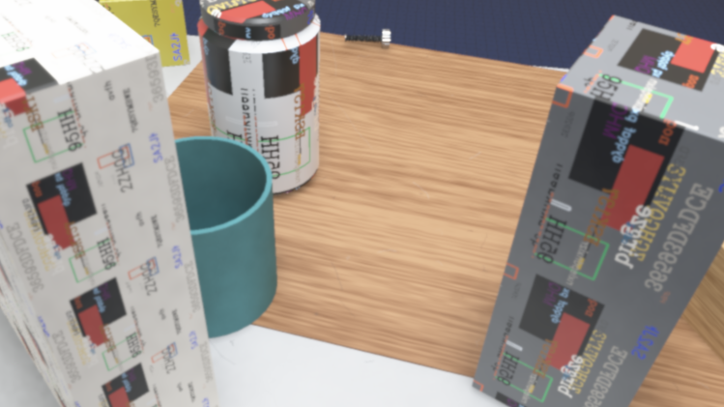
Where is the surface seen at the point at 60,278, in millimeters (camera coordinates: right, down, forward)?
(-102, 25, 220)

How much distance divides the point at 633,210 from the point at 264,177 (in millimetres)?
208

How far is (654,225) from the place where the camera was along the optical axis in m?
0.251

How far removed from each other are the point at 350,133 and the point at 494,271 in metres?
0.181

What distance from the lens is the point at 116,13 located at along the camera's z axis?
0.573 meters

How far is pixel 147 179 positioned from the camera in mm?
223

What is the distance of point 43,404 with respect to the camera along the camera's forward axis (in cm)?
35.4

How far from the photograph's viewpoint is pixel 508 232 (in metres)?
0.470

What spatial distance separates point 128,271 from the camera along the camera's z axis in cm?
23.9

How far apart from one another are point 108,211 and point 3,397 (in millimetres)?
204

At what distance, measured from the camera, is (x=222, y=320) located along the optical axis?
38.1 cm

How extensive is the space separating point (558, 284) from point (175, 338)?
0.170 meters

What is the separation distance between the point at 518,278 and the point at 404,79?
1.152ft

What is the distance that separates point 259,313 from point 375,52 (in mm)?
347

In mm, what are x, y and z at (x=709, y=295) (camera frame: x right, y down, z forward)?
(208, 55, 393)

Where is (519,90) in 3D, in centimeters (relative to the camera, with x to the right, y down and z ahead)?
(14.9, -10.7, 61.6)

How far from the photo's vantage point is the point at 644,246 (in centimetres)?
25.9

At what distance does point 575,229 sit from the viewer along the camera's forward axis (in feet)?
0.894
